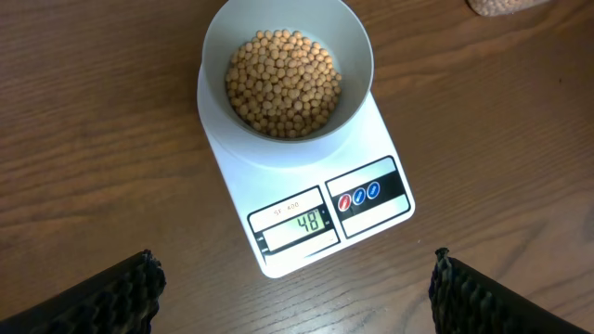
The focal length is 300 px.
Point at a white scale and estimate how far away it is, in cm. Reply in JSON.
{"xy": [320, 189], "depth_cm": 26.5}
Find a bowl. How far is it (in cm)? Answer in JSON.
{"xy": [325, 19], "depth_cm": 23.4}
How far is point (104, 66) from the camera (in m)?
0.277
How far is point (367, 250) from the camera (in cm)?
28.5
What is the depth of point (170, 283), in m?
0.263
